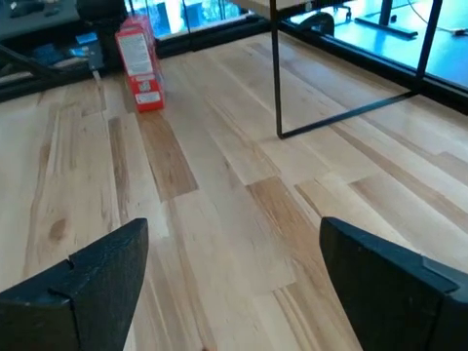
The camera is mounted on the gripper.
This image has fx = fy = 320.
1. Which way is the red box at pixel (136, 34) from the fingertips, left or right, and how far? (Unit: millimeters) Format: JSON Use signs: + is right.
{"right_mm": -110}
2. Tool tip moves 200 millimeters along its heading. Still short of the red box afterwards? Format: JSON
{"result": true}
